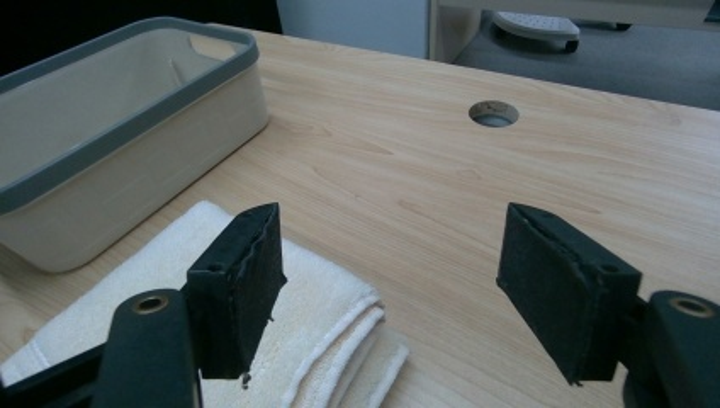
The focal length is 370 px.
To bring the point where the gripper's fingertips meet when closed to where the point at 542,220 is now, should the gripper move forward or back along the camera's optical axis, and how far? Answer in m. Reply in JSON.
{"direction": "back", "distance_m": 0.029}

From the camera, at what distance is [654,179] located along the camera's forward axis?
0.964 feet

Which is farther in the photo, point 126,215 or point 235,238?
point 126,215

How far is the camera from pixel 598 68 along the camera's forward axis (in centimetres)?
152.0

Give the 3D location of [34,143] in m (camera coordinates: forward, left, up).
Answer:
(0.372, 0.329, 0.061)

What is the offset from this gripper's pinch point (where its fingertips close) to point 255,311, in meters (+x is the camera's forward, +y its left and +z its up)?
(-0.035, 0.031, -0.016)

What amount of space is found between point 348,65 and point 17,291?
406 millimetres

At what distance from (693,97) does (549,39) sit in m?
0.587

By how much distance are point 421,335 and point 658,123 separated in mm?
311

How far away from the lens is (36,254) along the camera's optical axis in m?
0.260

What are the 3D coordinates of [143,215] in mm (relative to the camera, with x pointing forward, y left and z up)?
(312, 183, -10)

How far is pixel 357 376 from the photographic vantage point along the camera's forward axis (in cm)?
18.3

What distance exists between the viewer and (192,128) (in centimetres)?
31.7

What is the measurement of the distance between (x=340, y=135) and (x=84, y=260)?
0.801 feet

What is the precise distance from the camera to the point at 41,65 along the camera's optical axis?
36.3cm

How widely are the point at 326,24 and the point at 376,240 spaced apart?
1539 millimetres

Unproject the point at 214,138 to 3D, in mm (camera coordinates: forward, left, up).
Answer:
(342, 134, 60)

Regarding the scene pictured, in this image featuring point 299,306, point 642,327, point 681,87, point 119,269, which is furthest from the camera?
point 681,87

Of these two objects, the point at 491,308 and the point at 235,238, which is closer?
the point at 235,238

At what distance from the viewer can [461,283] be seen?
24.7 centimetres

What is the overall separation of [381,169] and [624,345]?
0.277m

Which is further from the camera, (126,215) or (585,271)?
(126,215)

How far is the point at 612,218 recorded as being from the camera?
0.891 feet

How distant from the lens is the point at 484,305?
23.4cm

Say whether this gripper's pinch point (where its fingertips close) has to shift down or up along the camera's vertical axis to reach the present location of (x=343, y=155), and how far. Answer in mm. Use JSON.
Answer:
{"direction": "up", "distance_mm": 52}

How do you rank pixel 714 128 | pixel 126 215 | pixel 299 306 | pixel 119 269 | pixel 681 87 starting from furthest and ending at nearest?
1. pixel 681 87
2. pixel 714 128
3. pixel 126 215
4. pixel 119 269
5. pixel 299 306

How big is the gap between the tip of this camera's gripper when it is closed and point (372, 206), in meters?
0.191
